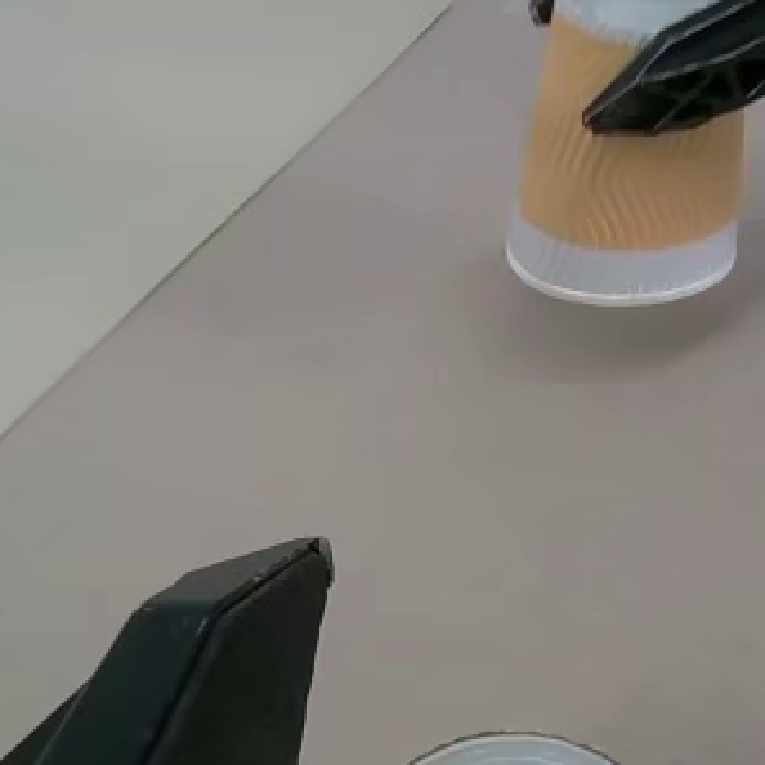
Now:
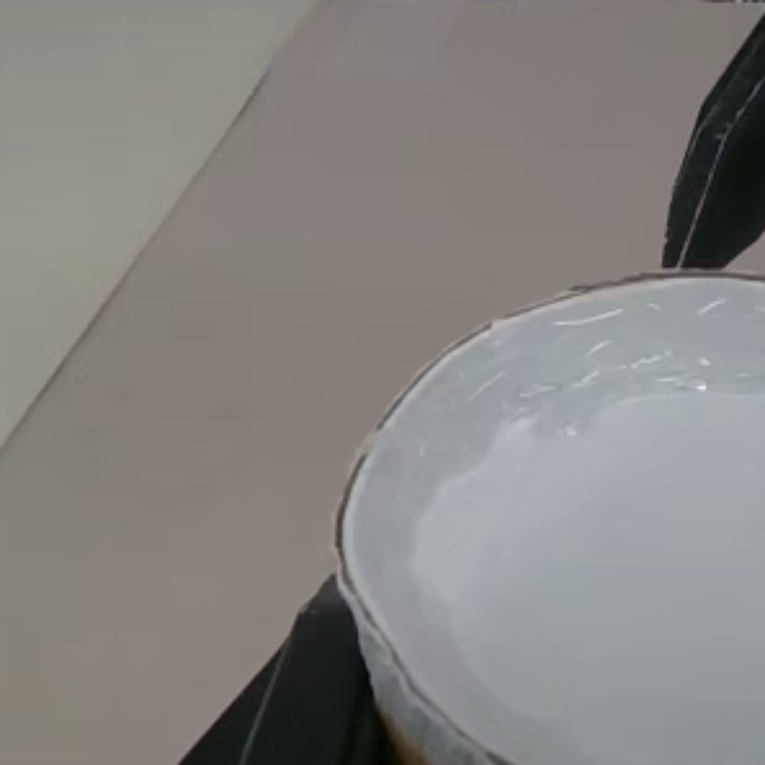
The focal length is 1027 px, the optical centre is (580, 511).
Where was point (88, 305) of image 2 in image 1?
[249, 181]
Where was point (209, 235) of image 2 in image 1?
[368, 137]
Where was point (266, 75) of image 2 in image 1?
[447, 7]
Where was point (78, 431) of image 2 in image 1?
[219, 285]
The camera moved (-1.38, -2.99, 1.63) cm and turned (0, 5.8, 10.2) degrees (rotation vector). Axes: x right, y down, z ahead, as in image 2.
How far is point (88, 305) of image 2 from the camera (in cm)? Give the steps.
In image 1: (249, 181)
Lens distortion: small
With the camera's turn undone = (249, 181) rotated by (0, -5.8, -10.2) degrees = (74, 243)
Parallax in y = 243 - 305 = -62 px
Pixels from centre = 243 - 511 = -268 px
Depth = (focal length * move down - pixels from centre * move ahead) / parallax = (1027 * (-2.99) - (-268) * 1.63) / (-62) = (-3070.73 - (-436.84)) / (-62) = -2633.89 / (-62) = 42.5 cm
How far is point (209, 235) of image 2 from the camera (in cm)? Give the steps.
In image 1: (368, 137)
Lens distortion: small
With the camera's turn undone = (368, 137) rotated by (0, -5.8, -10.2) degrees = (192, 180)
Parallax in y = 180 - 235 = -55 px
Pixels from centre = 180 - 511 = -331 px
Depth = (focal length * move down - pixels from centre * move ahead) / parallax = (1027 * (-2.99) - (-331) * 1.63) / (-55) = (-3070.73 - (-539.53)) / (-55) = -2531.2 / (-55) = 46.0 cm
